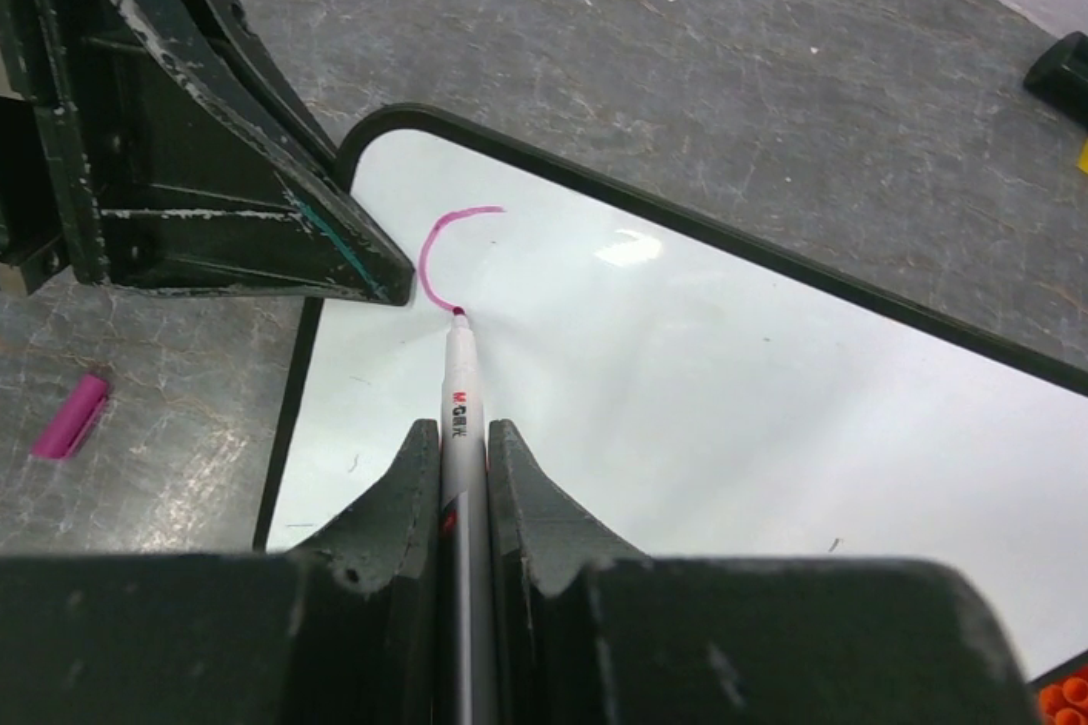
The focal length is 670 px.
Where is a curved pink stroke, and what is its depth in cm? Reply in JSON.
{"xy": [423, 273], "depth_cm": 18.8}
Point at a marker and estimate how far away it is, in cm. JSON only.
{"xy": [459, 388], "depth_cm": 15.8}
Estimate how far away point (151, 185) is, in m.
0.170
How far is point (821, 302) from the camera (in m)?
0.175
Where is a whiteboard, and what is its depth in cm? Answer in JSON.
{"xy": [750, 404], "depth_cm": 19.8}
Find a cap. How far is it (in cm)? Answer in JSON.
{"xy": [70, 416], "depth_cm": 29.6}
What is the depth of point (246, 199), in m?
0.171
